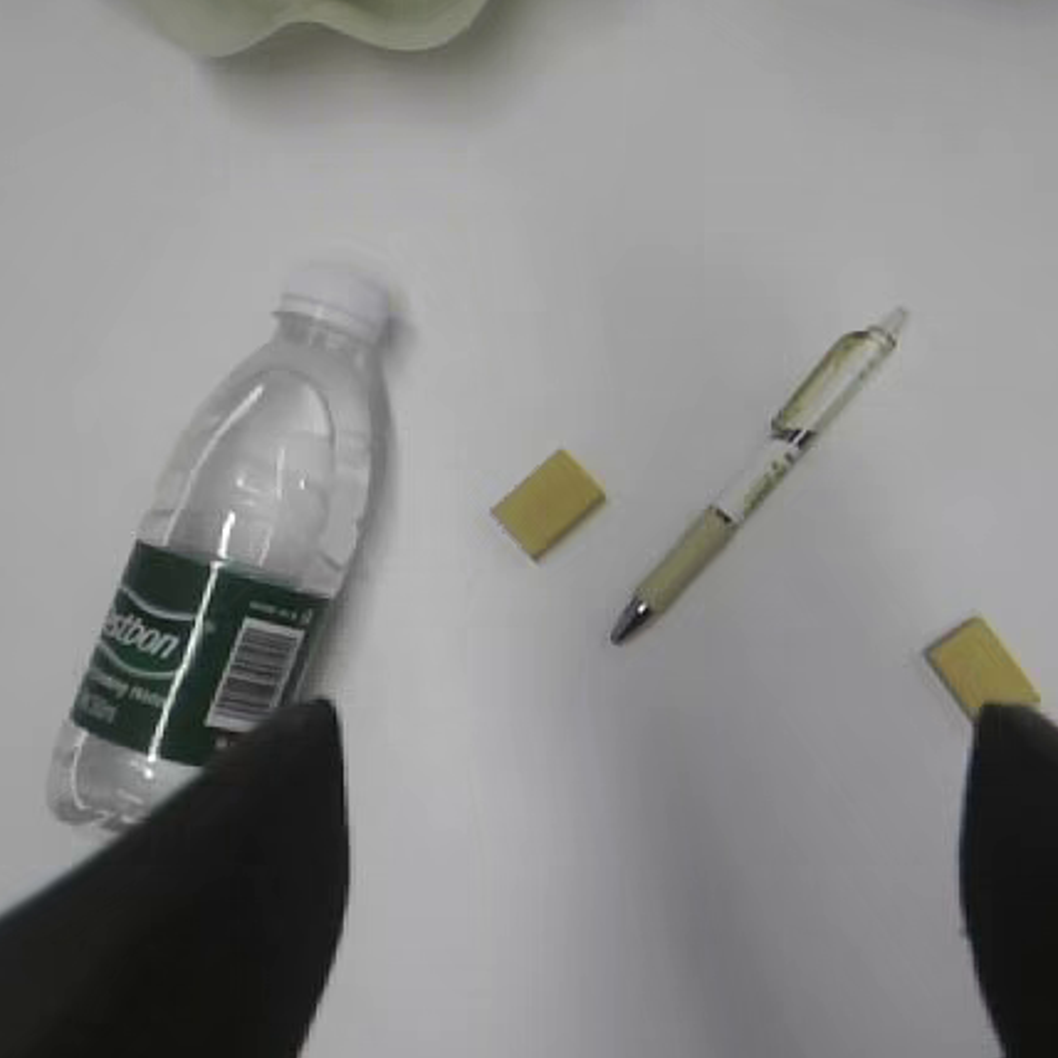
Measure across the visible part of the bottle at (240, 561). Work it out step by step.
Physical size ~ 6.0 cm
Endpoints: (141, 520), (337, 601)
Size in the image = sqrt((337 - 141)**2 + (601 - 520)**2) = 212 px
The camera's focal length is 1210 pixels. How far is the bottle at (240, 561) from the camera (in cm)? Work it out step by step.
Depth = focal length * physical size / size in the image = 1210 * 6.0 / 212 = 34.2 cm
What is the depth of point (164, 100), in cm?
41.4
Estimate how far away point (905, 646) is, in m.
0.40
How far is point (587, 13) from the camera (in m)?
0.42
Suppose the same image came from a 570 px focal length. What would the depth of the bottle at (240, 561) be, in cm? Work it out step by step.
Depth = focal length * physical size / size in the image = 570 * 6.0 / 212 = 16.1 cm
